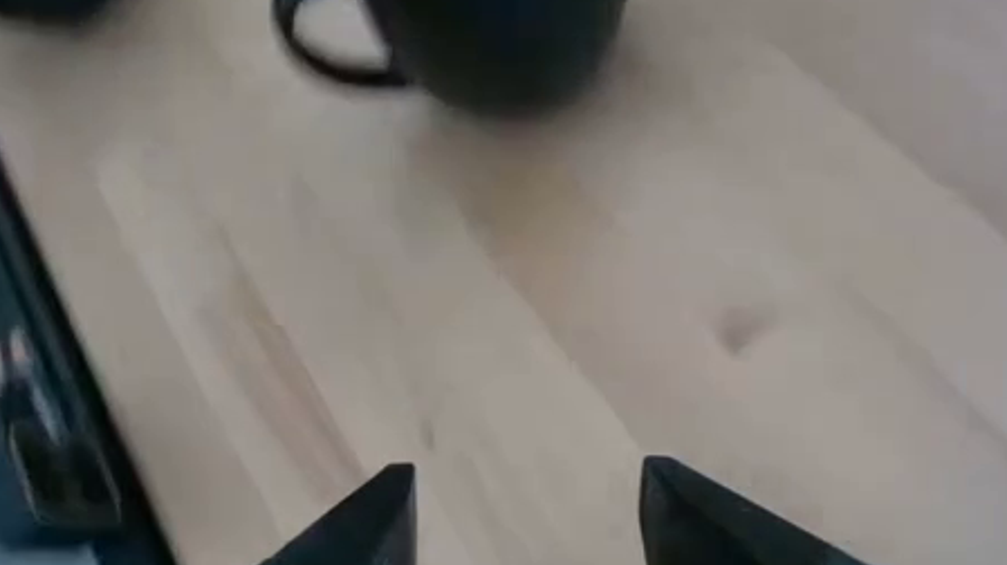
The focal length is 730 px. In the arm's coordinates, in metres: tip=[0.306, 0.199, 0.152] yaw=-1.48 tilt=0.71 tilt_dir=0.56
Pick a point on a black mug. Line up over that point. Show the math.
Black mug: at (496, 32)
Where the gripper would land: (664, 534)
Gap right in the image ≈ -0.039 m
Gap up in the image ≈ 0.171 m
Image right, in the arm's axes = (cos(yaw), sin(yaw)) = (cos(-1.48), sin(-1.48)) = (0.091, -0.996)
Image up, in the arm's axes = (-sin(yaw), cos(yaw)) = (0.996, 0.091)
Move = gap right · image right + gap up · image up = -0.039 · (0.091, -0.996) + 0.171 · (0.996, 0.091) = (0.167, 0.054) m
Target = tip + move = (0.306, 0.199) + (0.167, 0.054) = (0.473, 0.253) m
Length of the move = √(0.167² + 0.054²) = 0.176 m
Lined up before the move (within 0.02 m)? 0.176 ≥ 0.02, so no
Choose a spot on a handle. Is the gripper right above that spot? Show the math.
Handle: at (362, 75)
Where the gripper would land: (664, 534)
Gap right in the image ≈ -0.121 m
Gap up in the image ≈ 0.210 m
Image right, in the arm's axes = (cos(yaw), sin(yaw)) = (cos(-1.48), sin(-1.48)) = (0.091, -0.996)
Image up, in the arm's axes = (-sin(yaw), cos(yaw)) = (0.996, 0.091)
Move = gap right · image right + gap up · image up = -0.121 · (0.091, -0.996) + 0.210 · (0.996, 0.091) = (0.198, 0.140) m
Target = tip + move = (0.306, 0.199) + (0.198, 0.140) = (0.504, 0.339) m
Length of the move = √(0.198² + 0.140²) = 0.242 m
Lined up (within 0.02 m)? 0.242 ≥ 0.02, so no
